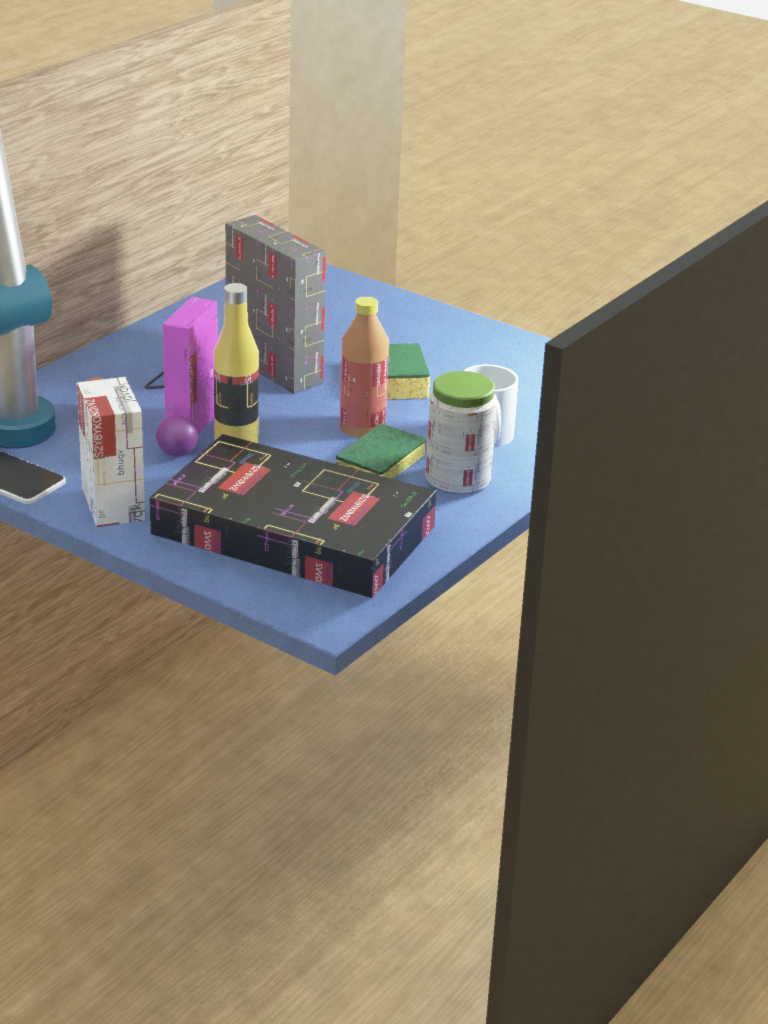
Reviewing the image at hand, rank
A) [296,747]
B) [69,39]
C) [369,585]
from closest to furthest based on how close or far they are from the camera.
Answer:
[369,585]
[296,747]
[69,39]

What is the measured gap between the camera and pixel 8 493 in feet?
8.21

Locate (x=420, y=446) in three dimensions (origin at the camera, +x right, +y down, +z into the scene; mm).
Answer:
(50, -89, 2624)

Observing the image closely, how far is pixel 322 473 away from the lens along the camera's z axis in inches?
97.57

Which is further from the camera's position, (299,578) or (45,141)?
(45,141)

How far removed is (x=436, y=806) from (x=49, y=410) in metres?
0.90

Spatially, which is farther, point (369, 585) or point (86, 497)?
point (86, 497)

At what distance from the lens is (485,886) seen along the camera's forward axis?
2.88m

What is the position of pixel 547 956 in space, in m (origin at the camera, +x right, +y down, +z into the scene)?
(0.200, 0.545, 2.364)

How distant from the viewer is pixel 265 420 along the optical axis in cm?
271.2

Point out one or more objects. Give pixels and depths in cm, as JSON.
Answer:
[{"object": "sponge", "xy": [383, 451], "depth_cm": 259.4}, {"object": "ball", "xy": [177, 435], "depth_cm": 257.9}]

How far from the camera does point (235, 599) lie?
7.622 ft

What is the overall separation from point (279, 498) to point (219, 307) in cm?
68.7

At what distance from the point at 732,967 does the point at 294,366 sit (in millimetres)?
1062

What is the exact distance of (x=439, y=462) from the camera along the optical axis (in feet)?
8.32

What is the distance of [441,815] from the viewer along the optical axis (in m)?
3.01

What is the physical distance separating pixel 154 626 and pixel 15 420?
75.0cm

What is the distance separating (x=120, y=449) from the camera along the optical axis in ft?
7.89
